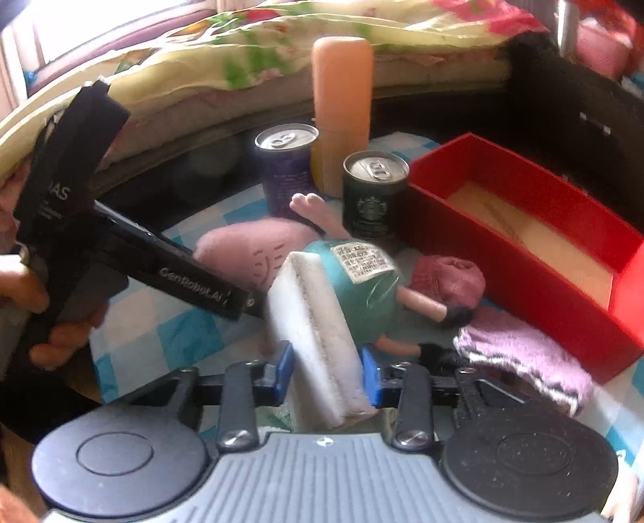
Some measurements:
Of the spot at [410, 460] and the spot at [506, 198], which has the smaller depth?
1) the spot at [506, 198]
2) the spot at [410, 460]
2) the spot at [410, 460]
Estimate the real-world distance between the spot at [410, 460] and the spot at [238, 505].
1) 3.4 cm
2) 7.3 cm
3) 5.0 cm
1) 3.4 cm
Is the spot at [196, 184] nearer than 18 cm to the camera or not?
1) No
2) Yes
1) No
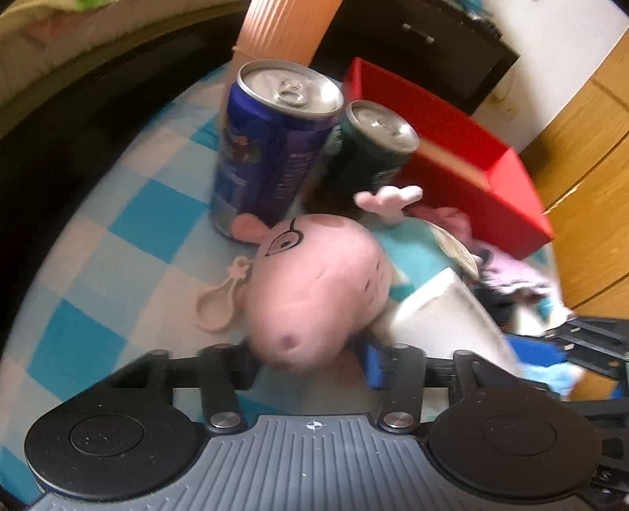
Of the spot at [94, 294] and the spot at [323, 253], which has the smaller depth?
1) the spot at [323, 253]
2) the spot at [94, 294]
1) the spot at [323, 253]
Estimate the real-world distance between the spot at [533, 248] and the spot at [257, 345].
1) 70.8 cm
2) 35.4 cm
2) 35.4 cm
Is the spot at [533, 248] nearer than 20 cm to the camera or not?
1) No
2) Yes
1) No
